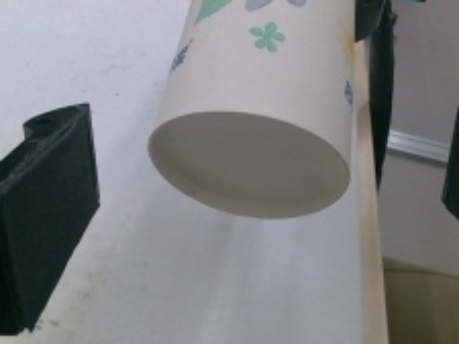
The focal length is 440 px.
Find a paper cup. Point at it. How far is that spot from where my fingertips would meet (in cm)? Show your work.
Where the fingertips would meet: pixel (268, 153), depth: about 11.4 cm
Paper cup: pixel (249, 139), depth: about 10.5 cm
Ahead = object depth - fingertip depth = 10.5 - 11.4 = -0.9 cm
Right of the fingertips: about -0.5 cm
Down from the fingertips: about -0.4 cm
Distance = sqrt(ahead^2 + right^2 + down^2) = sqrt((-0.9)^2 + (-0.5)^2 + (-0.4)^2) = 1.1 cm
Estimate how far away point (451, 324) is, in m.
0.33
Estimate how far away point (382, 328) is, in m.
0.23
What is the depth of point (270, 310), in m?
0.23
